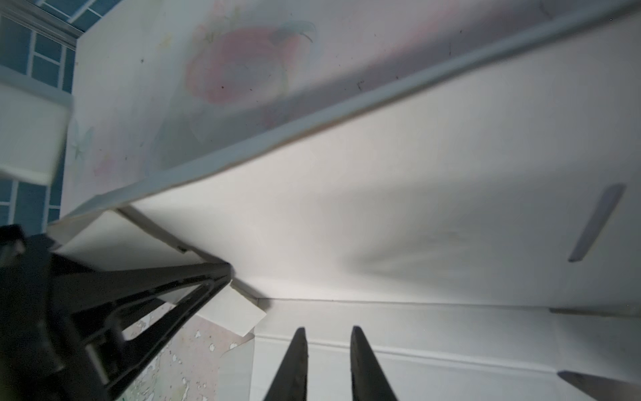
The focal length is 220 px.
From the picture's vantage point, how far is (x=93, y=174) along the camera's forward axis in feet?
1.244

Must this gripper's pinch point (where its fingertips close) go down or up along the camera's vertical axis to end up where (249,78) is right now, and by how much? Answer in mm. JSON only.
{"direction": "up", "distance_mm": 175}

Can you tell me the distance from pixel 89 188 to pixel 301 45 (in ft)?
1.411

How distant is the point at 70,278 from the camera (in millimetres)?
97

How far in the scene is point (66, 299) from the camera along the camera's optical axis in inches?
3.52

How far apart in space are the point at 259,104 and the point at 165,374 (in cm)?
29.6

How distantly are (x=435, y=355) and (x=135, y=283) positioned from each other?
0.168m

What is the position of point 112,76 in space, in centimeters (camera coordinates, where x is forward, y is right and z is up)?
(37.4, -35.4, 20.8)

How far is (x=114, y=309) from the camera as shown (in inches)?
3.99

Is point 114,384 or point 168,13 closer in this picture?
point 114,384

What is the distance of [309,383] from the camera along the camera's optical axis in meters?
0.172

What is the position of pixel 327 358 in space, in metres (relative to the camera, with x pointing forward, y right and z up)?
(0.167, 0.001, -0.103)

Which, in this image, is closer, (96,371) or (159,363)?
(96,371)

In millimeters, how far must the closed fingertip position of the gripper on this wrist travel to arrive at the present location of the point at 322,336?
86

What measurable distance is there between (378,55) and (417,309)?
0.170 metres

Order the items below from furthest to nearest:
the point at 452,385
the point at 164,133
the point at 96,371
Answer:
1. the point at 164,133
2. the point at 452,385
3. the point at 96,371

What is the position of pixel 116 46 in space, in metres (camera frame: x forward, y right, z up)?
(0.376, -0.349, 0.254)

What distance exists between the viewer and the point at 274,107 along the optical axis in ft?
0.692

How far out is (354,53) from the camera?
17.8cm

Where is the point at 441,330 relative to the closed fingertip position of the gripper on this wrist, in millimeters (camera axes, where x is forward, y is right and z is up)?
(42, 70, -18)

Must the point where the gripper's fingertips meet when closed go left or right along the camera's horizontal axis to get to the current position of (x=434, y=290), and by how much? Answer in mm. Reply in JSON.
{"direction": "right", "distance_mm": 62}

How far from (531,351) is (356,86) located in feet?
0.619

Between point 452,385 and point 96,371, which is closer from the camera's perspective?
point 96,371

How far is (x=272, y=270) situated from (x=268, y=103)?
149 mm

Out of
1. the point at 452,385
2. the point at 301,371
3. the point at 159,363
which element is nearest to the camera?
the point at 301,371

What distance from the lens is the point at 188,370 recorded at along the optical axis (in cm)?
23.6

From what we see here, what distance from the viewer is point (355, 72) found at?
176 millimetres
